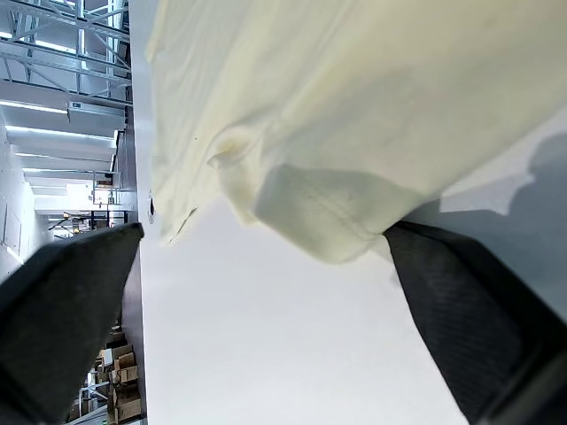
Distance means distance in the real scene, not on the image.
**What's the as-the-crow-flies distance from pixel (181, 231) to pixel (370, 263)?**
Approx. 28.1 cm.

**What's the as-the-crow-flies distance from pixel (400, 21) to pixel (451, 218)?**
Approx. 7.2 cm.

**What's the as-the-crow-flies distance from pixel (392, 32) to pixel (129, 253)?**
Approx. 12.1 cm.

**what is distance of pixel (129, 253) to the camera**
Approx. 8.9 cm.

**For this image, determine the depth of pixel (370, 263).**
Approx. 9.9 cm.

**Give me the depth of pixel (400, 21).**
Approx. 9.6 cm.

